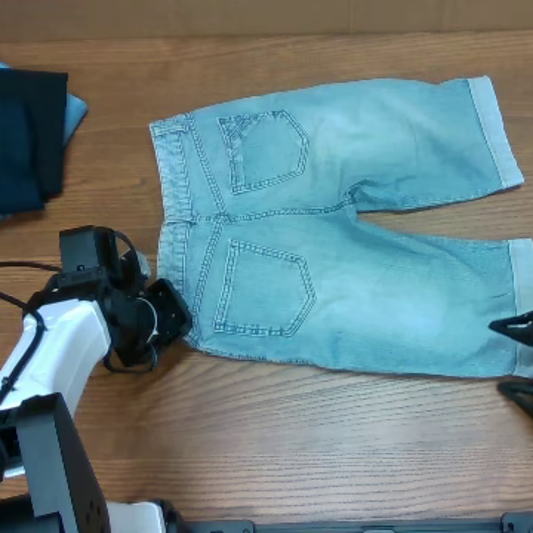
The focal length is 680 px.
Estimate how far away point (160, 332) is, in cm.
80.0
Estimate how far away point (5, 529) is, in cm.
43.5
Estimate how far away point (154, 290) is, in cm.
81.4
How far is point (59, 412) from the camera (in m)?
0.443
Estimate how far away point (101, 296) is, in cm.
63.4
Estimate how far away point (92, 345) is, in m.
0.595
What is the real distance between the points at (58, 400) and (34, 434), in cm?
2.5
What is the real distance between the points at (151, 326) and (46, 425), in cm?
34.5
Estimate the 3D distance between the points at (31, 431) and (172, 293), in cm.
37.9
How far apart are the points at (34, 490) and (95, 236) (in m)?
0.342
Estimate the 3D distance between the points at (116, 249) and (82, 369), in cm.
21.6
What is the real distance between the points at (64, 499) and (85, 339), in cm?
17.8
